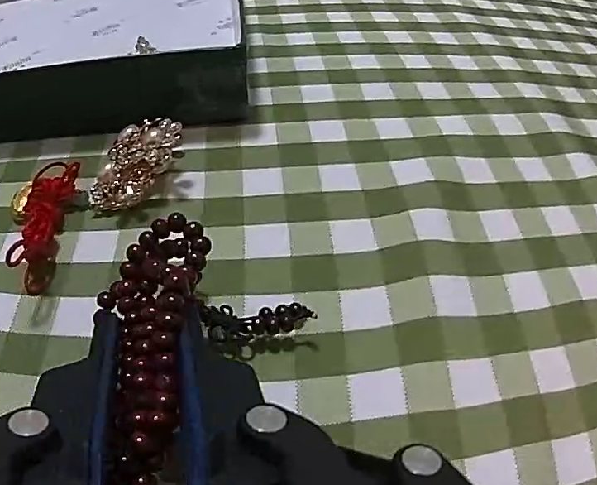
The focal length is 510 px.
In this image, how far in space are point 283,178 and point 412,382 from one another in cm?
9.1

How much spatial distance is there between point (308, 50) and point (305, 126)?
0.069m

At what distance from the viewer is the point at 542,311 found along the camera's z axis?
0.492 ft

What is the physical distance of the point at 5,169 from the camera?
187mm

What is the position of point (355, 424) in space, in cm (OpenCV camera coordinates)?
(1.7, 4.6, 12.5)

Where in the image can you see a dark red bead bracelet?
[160,261]

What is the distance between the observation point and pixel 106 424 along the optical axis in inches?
2.93

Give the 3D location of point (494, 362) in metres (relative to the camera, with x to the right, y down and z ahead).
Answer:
(0.059, 0.035, 0.138)

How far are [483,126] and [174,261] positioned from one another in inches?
6.21

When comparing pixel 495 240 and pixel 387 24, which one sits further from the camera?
pixel 387 24

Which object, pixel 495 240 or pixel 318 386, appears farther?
pixel 495 240

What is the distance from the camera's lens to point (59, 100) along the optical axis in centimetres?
18.7

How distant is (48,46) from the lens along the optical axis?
0.855 ft

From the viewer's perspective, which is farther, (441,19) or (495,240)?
(441,19)

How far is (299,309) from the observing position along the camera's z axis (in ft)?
0.468

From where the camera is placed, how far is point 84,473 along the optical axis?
0.208 ft

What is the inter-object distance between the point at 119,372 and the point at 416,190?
5.02 inches

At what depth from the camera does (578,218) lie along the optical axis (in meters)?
0.179
